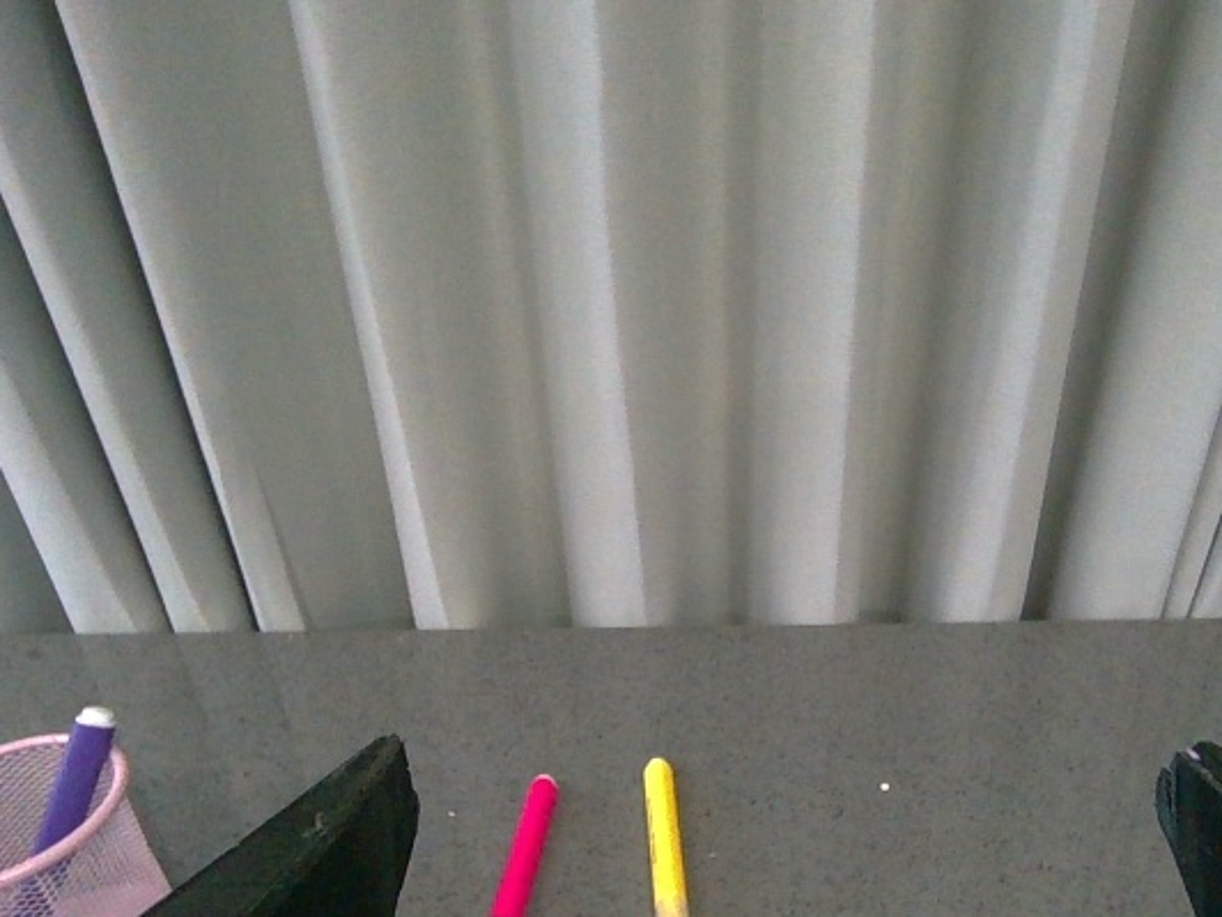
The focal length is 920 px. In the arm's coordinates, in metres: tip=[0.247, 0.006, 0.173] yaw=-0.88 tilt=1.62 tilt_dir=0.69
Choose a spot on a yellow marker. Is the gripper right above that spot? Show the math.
Yellow marker: at (664, 844)
Going straight down, the gripper lands: below the image
Gap right in the image ~ -0.034 m
Gap up in the image ~ 0.270 m
Image right, in the arm's axes = (cos(yaw), sin(yaw)) = (cos(-0.88), sin(-0.88)) = (0.637, -0.771)
Image up, in the arm's axes = (-sin(yaw), cos(yaw)) = (0.771, 0.637)
Move = gap right * image right + gap up * image up = -0.034 * (0.637, -0.771) + 0.270 * (0.771, 0.637) = (0.187, 0.198) m
Target = tip + move = (0.247, 0.006) + (0.187, 0.198) = (0.434, 0.204) m
Length of the move = sqrt(0.187**2 + 0.198**2) = 0.272 m
Lined up (within 0.02 m)? 0.272 >= 0.02, so no
